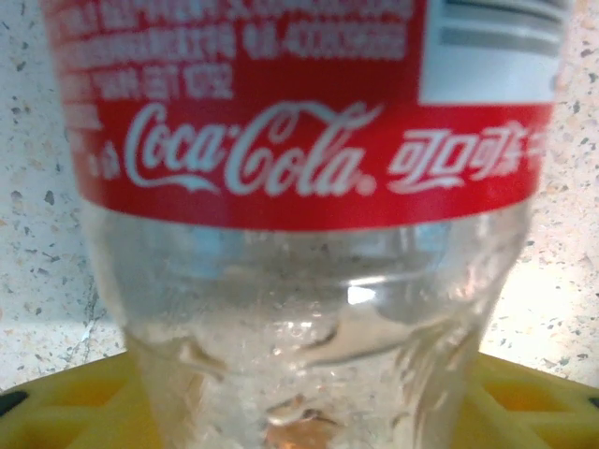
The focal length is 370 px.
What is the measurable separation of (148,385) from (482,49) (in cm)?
8.7

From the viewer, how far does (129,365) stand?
7.4 centimetres

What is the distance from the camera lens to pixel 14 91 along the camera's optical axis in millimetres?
85

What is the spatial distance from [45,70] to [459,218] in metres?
0.100

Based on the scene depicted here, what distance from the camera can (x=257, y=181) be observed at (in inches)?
2.53

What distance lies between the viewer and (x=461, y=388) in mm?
66

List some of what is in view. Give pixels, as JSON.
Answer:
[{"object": "clear Coca-Cola plastic bottle", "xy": [299, 168]}]

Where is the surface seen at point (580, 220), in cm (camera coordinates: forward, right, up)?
(9.0, 7.0, 0.1)

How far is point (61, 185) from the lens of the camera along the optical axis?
0.093m

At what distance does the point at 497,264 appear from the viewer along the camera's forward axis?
9.3 cm

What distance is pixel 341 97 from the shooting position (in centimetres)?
6.0

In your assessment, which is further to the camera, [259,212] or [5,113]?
[5,113]

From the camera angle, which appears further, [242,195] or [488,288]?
[488,288]

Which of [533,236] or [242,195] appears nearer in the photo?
[242,195]

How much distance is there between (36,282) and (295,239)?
0.083m

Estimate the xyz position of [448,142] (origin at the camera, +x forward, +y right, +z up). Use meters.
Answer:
(0.069, 0.029, 0.016)

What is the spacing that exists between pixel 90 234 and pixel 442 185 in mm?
87

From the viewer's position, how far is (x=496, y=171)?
7.9 centimetres
